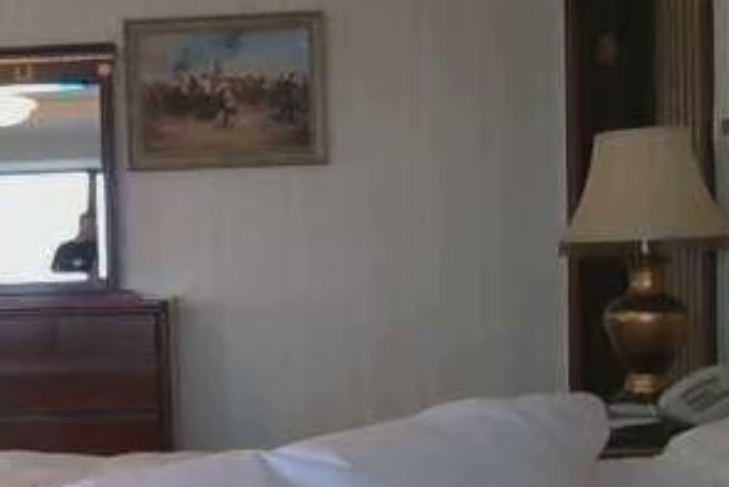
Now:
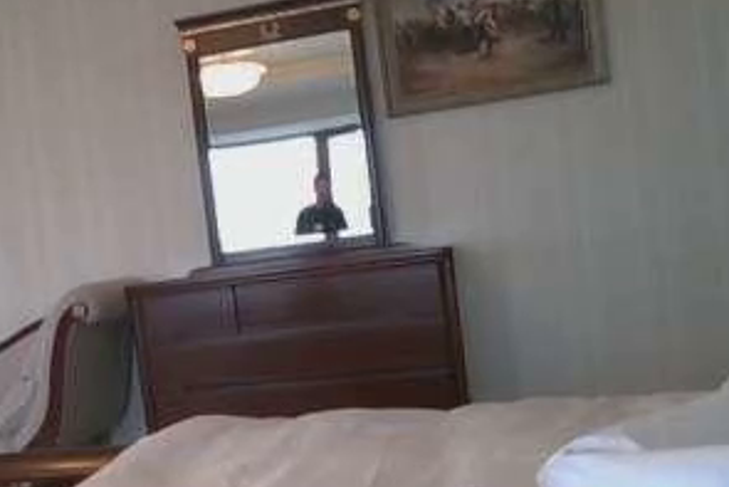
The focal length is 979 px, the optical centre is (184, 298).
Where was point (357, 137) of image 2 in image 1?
[98, 185]
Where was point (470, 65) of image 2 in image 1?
[207, 131]
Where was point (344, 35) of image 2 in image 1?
[94, 88]
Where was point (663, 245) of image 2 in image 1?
[360, 316]
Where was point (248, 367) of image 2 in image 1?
out of view
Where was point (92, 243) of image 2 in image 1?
out of view
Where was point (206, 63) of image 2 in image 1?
out of view
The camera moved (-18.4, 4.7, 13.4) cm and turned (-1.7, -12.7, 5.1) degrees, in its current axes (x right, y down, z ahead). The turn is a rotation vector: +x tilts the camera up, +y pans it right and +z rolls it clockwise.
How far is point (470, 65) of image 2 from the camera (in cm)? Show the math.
Same point in image 1: (207, 131)
Lens distortion: small
Corrected for the turn = (207, 131) rotated by (1.7, 12.7, -5.1) degrees = (412, 84)
Parallax in x = 412 - 470 = -58 px
Pixels from centre = 412 - 184 = 228 px
Depth = (focal length * move right - pixels from centre * move ahead) / parallax = (979 * (-18.4) - 228 * 13.4) / (-58) = (-18013.6 - 3055.2) / (-58) = -21068.8 / (-58) = 363.3 cm
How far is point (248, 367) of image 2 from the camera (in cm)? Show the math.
Same point in image 1: out of view, so can't triangulate
Depth ~ 341.4 cm
